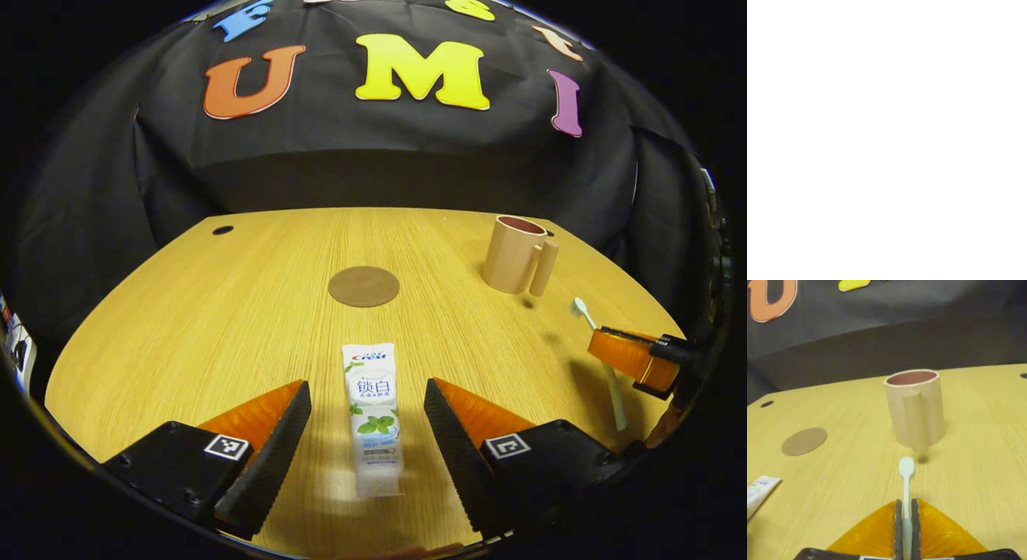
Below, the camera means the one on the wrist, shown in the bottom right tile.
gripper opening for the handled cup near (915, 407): 7.4 cm
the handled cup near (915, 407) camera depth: 24.1 cm
